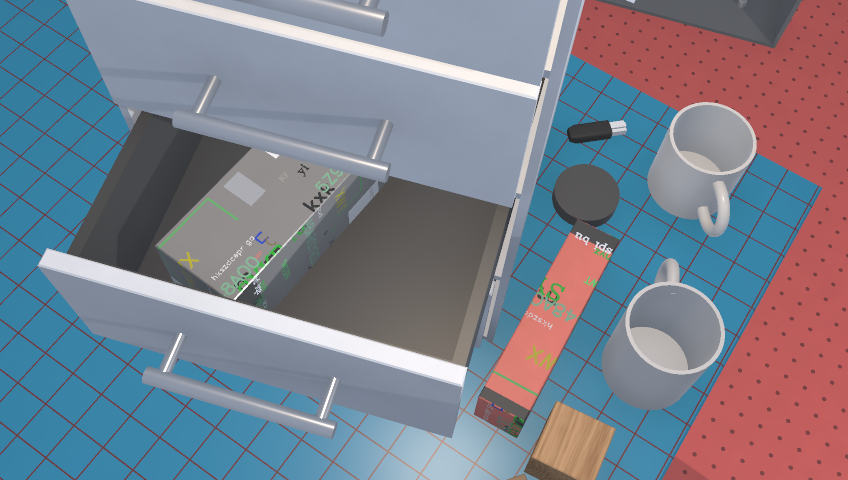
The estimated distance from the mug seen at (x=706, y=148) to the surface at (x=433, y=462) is 38.3 cm.
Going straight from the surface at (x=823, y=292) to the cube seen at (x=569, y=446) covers 126.1 cm.
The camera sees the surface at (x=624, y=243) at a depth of 80.9 cm.
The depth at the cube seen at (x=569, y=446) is 67.5 cm.
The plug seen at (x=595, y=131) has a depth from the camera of 84.9 cm.
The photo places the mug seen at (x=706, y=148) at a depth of 83.8 cm.
